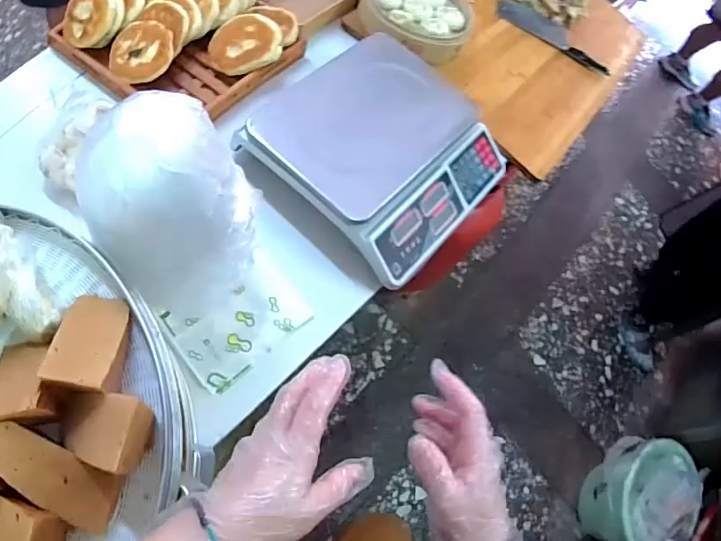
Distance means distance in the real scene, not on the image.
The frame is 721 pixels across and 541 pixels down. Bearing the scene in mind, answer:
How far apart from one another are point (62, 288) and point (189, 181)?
18.4cm

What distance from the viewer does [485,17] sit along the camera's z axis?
1.06 metres

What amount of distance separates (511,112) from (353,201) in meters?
0.44

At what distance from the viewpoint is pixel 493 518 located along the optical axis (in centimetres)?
36.8

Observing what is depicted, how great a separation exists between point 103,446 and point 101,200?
0.757 ft

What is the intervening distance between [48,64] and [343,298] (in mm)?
704

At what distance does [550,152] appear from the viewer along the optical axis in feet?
3.14

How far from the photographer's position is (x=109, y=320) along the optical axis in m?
0.47

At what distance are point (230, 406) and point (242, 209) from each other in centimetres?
27.7

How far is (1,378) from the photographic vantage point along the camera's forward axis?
0.42 metres

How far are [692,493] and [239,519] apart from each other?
1410 mm

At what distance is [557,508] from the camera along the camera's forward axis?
58.09 inches

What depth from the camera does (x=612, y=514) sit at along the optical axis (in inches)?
49.87

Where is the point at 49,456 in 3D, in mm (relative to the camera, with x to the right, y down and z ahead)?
(-276, 161, 398)

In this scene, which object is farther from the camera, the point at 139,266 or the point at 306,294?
the point at 306,294

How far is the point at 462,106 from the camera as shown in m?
0.84

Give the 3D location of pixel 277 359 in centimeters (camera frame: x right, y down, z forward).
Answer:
(-11.4, 12.1, 71.9)

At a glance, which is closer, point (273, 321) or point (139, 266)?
point (139, 266)

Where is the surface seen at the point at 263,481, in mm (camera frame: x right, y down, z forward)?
(-61, 137, 326)

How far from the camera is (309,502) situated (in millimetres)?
327
